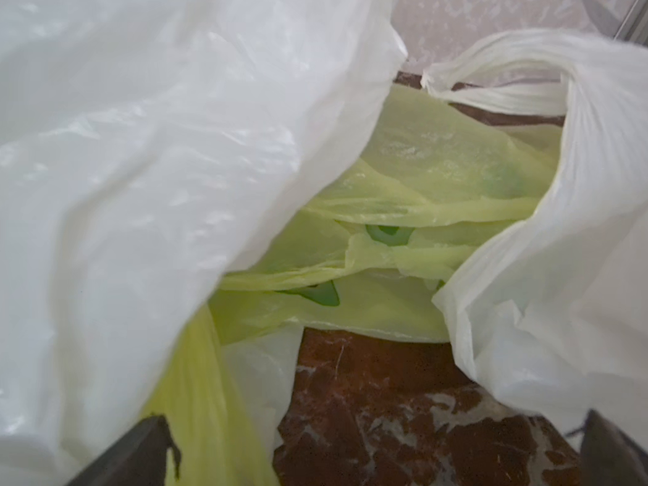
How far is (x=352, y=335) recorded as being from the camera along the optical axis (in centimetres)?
22.4

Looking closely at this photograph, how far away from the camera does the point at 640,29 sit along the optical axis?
1.278 feet

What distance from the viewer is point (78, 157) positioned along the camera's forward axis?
0.105 metres

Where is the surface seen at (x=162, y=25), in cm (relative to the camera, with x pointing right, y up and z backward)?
(-4.0, 5.2, -10.6)

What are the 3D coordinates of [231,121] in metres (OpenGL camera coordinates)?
(-0.023, 0.029, -0.105)

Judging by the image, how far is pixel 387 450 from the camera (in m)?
0.193

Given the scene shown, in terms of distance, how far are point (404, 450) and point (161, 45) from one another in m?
0.177

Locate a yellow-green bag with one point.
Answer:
(432, 183)

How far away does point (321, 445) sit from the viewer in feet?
0.630

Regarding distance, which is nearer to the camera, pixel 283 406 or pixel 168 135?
pixel 168 135

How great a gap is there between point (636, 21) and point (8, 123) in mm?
534

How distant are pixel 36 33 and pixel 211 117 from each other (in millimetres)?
44

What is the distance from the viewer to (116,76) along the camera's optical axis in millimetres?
106

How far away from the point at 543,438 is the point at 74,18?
0.786ft

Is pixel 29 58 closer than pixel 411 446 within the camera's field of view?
Yes

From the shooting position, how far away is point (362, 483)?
18.4cm

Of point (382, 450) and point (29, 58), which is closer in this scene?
point (29, 58)

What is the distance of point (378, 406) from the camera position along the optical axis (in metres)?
0.204
